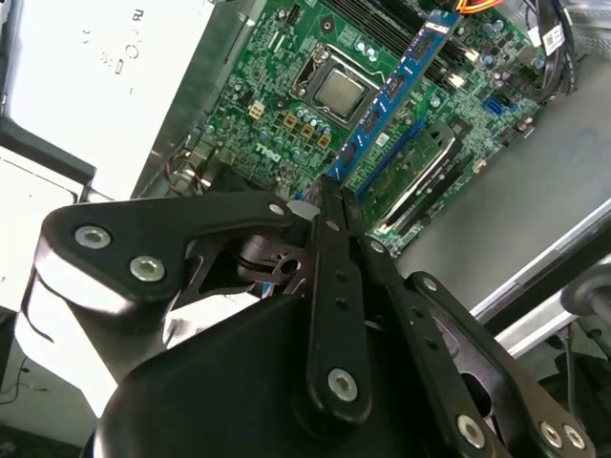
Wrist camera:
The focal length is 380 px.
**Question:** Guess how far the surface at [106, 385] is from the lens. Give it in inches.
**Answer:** About 2.7in

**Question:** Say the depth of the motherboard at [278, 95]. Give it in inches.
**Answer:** About 13.2in

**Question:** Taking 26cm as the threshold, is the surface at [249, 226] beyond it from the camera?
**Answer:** No

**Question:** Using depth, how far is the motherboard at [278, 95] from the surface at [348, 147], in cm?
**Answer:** About 18.1cm

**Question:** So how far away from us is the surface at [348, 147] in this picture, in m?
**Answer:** About 0.177m

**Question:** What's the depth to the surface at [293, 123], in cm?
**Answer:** About 34.1cm

